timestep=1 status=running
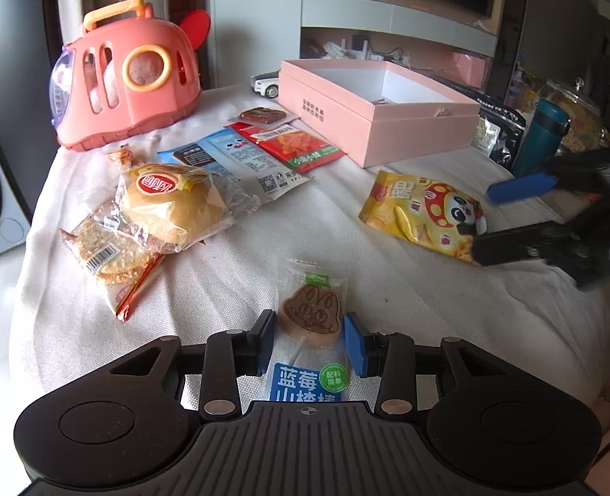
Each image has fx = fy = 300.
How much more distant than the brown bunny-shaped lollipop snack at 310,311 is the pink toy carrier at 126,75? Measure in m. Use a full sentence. The depth gap between the brown bunny-shaped lollipop snack at 310,311 and the farther pink toy carrier at 126,75 is 0.095 metres.
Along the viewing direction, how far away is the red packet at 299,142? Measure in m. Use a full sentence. From the viewpoint of this photo, the red packet at 299,142 is 0.297 metres away.
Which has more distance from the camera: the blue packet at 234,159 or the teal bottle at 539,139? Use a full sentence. From the camera's viewpoint, the farther of the teal bottle at 539,139 and the blue packet at 234,159 is the teal bottle.
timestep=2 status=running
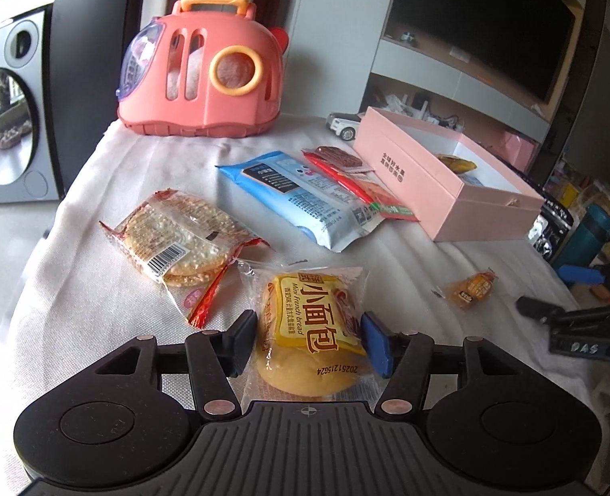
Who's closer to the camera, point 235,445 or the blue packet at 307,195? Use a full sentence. Of the two, point 235,445 and the blue packet at 307,195, the one nearest the camera is point 235,445.
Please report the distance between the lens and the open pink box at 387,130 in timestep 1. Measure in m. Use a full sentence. The range from the camera to the open pink box at 387,130 in timestep 1 is 0.265 metres.
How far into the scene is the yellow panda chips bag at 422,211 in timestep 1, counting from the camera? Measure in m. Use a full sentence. Relative to the camera, the yellow panda chips bag at 422,211 in timestep 1 sits at a depth of 0.211 metres.
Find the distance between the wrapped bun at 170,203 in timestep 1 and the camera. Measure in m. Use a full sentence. The wrapped bun at 170,203 in timestep 1 appears at a camera distance of 0.162 metres.
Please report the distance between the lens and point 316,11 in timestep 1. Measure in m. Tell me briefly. The depth at point 316,11 in timestep 1 is 1.187 metres.
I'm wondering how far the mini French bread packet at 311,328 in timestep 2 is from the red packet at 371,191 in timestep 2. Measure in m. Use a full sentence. The estimated distance from the mini French bread packet at 311,328 in timestep 2 to the red packet at 371,191 in timestep 2 is 0.195 metres.
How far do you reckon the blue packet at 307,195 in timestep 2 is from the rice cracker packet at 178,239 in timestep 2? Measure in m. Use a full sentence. The estimated distance from the rice cracker packet at 178,239 in timestep 2 to the blue packet at 307,195 in timestep 2 is 0.116 metres.
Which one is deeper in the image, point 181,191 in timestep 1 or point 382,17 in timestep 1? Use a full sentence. Of point 382,17 in timestep 1 and point 181,191 in timestep 1, the camera is farther from point 382,17 in timestep 1.
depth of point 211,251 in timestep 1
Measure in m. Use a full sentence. Seen from the camera, point 211,251 in timestep 1 lies at a depth of 0.201 metres.
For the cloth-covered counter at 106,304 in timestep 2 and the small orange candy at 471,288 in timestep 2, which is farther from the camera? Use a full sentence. Given the cloth-covered counter at 106,304 in timestep 2 and the small orange candy at 471,288 in timestep 2, the farther one from the lens is the small orange candy.
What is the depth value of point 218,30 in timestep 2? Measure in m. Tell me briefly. Point 218,30 in timestep 2 sits 0.253 metres from the camera.
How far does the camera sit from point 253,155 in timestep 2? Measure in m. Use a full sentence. Point 253,155 in timestep 2 appears at a camera distance of 0.317 metres.
